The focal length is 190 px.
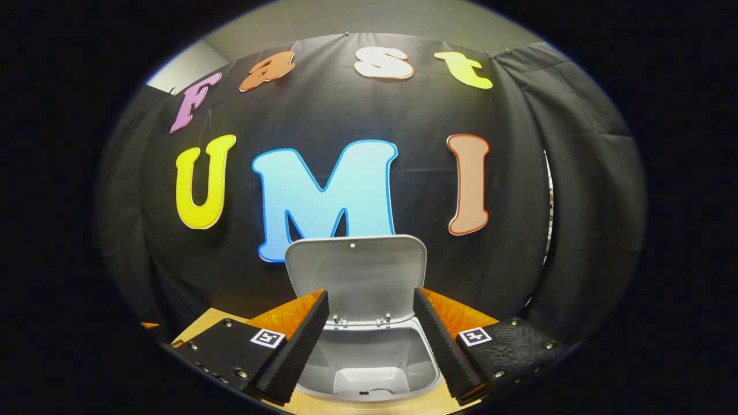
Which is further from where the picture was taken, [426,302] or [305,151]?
[305,151]

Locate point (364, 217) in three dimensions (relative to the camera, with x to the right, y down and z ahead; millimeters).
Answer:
(-11, 12, 398)

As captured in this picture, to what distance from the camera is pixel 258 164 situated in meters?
0.372

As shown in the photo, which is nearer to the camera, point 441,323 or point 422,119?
point 441,323

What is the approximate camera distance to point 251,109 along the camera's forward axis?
14.59 inches

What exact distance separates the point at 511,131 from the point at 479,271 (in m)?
0.536

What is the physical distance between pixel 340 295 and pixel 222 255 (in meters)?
0.414

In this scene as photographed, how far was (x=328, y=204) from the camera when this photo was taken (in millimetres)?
389

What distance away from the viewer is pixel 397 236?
22.2 cm

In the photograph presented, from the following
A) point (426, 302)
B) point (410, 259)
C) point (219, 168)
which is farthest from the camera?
point (219, 168)

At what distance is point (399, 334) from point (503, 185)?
525 mm

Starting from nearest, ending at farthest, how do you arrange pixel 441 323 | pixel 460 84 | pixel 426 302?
pixel 441 323 → pixel 426 302 → pixel 460 84

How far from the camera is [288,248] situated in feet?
0.710

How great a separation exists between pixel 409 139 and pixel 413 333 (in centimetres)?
46.5

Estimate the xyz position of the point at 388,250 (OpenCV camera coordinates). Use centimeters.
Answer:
(2.3, 5.4, 22.6)

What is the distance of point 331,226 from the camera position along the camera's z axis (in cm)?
39.0

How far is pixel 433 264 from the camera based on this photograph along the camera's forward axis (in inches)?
18.05

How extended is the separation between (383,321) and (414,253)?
6.43 inches

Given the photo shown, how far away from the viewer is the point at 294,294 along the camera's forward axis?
0.429 metres

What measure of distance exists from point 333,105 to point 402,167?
252 millimetres

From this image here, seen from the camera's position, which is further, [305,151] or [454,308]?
[305,151]

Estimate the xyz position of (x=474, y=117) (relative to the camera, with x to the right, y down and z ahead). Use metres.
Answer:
(0.312, -0.322, 0.413)

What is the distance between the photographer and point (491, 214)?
1.495 ft
